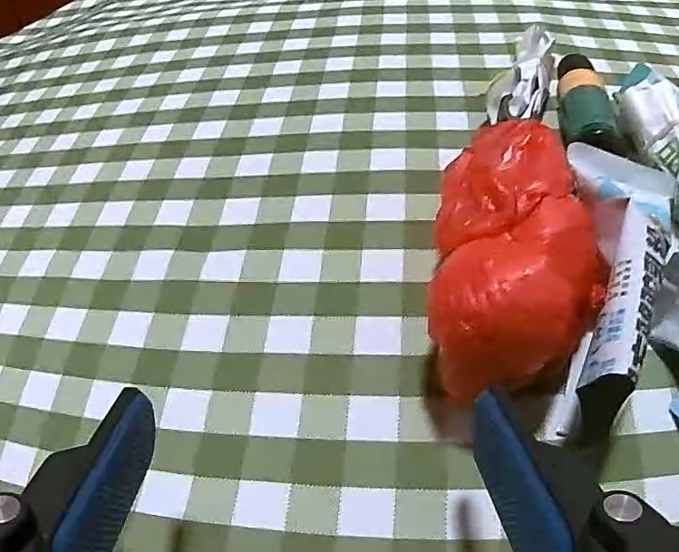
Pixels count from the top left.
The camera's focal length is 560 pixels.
**The surface at column 676, row 320 is how far from the red bag at column 514, row 261, in mm? Answer in JSON.**
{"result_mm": 66}

**How far does the surface at column 329, row 534 sit from the surface at column 179, row 546, in mm? Answer in JSON.**
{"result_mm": 41}

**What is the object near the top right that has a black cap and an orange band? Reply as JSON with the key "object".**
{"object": "bottle"}

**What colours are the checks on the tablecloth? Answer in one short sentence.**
The tablecloth has green and white checks.

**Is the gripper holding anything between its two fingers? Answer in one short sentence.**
No, the gripper is open with nothing held between its fingers.

**Need depth of the surface at column 141, row 135 from the camera. Report lengths in mm. Answer in JSON.**
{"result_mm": 260}

